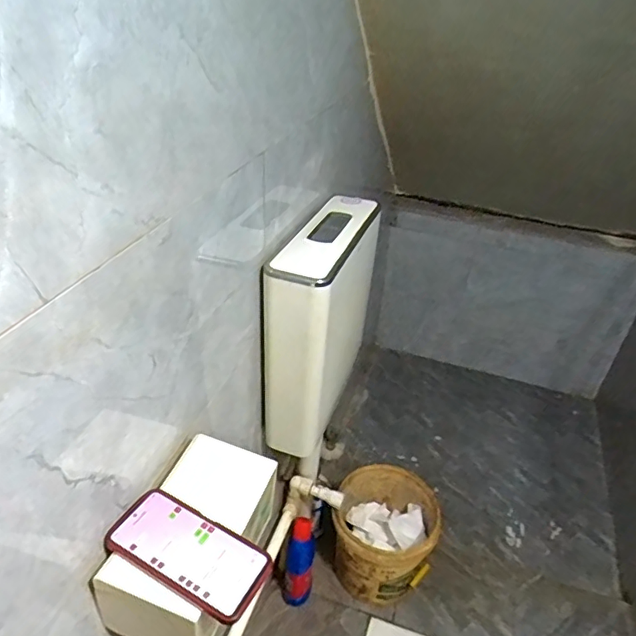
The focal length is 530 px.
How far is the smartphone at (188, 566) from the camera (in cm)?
54.7
